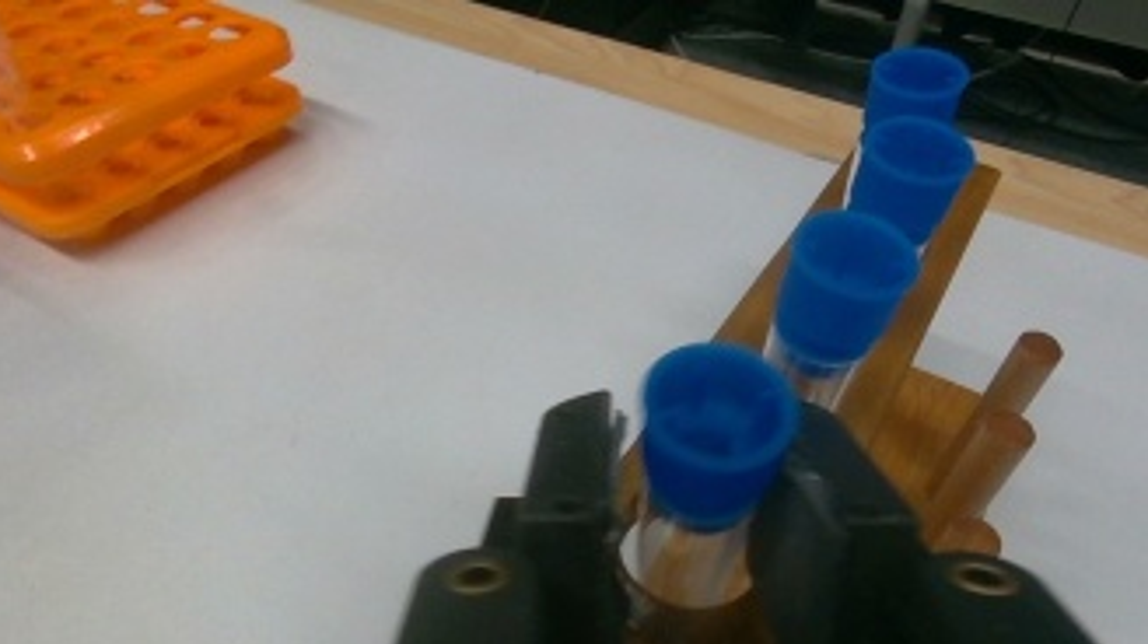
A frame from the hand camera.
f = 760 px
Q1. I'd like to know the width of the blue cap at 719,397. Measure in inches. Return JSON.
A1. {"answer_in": 0.6}

